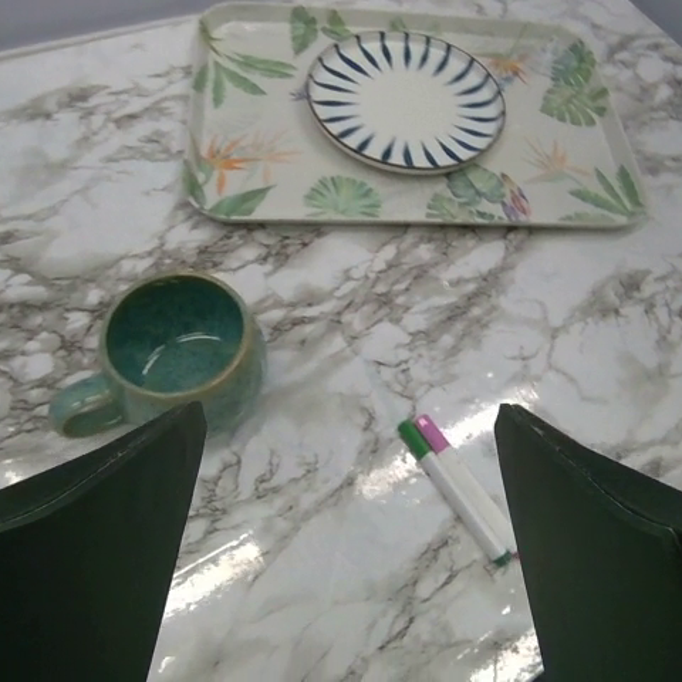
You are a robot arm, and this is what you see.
Q: If the green glazed cup were moved across to the opposite side of the gripper, which way would it go in the image, left or right?
A: Right
Q: If the gripper is at the image centre, which way, left or right, must it move in the image to reach the green glazed cup?
A: Left
Q: Fill the blank with right or left so the sentence is correct for the camera view: 'The gripper is not to the ___ of the pink-purple cap near <428, 426>.'
A: Right
